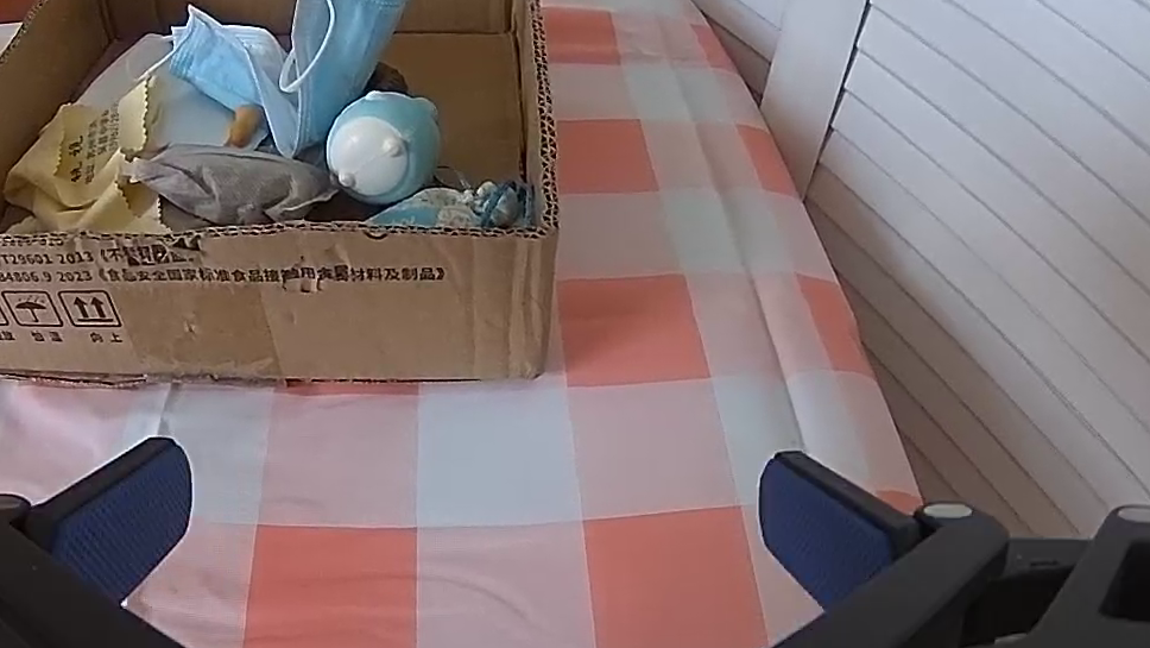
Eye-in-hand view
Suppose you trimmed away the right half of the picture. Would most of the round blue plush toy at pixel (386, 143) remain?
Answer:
yes
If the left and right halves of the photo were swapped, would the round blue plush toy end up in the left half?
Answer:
no
